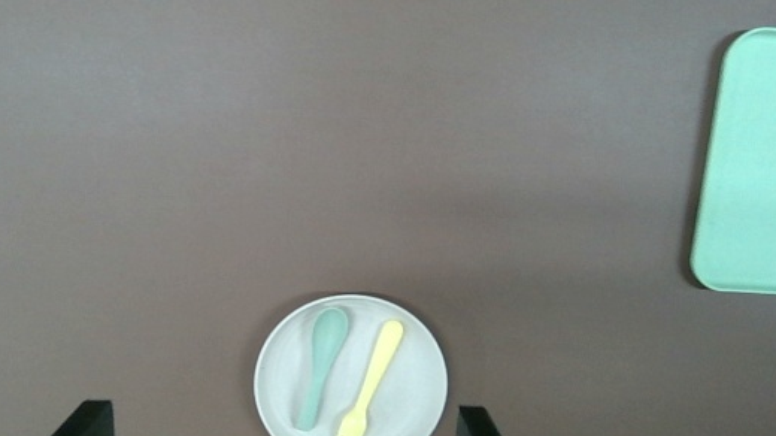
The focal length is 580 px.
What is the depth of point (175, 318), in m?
0.608
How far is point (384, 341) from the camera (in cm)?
60.3
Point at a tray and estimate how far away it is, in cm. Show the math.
Pixel: (749, 162)
Edge pixels: (742, 33), (742, 291)
Span in the image = 291 − 33 = 258 px
Real span ≈ 26.5 cm
Depth = focal length × real span / span in the image = 580 × 26.5 / 258 = 59.6 cm
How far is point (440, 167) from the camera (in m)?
0.588
